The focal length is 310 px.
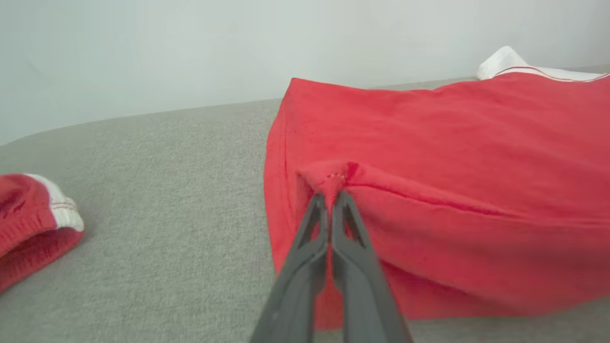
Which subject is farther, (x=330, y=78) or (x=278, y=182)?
(x=330, y=78)

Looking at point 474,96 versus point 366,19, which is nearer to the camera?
point 474,96

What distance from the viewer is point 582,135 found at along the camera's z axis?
0.25 metres

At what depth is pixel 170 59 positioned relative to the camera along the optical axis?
489 millimetres

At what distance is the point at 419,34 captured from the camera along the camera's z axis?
0.51 meters

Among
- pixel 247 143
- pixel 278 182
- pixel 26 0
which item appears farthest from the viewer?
pixel 26 0

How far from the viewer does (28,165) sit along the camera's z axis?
1.019 ft

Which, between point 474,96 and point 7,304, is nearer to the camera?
point 7,304

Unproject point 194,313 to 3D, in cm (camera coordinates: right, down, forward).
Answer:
(-5.9, 7.6, 16.1)

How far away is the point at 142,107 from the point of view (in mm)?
523

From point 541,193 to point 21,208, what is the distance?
33.0cm

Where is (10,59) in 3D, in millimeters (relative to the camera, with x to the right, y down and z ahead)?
(-429, -164, 462)

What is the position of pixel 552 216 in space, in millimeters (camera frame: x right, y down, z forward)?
(160, 29, 184)

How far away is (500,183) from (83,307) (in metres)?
0.28

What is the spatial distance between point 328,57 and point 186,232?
0.40 m

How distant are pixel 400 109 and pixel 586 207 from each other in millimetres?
174

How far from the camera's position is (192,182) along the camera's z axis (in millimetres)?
246

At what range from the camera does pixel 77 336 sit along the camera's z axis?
0.518 feet

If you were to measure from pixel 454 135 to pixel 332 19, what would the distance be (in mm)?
312

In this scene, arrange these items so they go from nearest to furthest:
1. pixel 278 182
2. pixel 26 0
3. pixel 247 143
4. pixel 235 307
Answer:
pixel 235 307, pixel 278 182, pixel 247 143, pixel 26 0

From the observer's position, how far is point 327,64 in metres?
0.52

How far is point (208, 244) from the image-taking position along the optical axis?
19.4 centimetres

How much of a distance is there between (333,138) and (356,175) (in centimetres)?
13.9
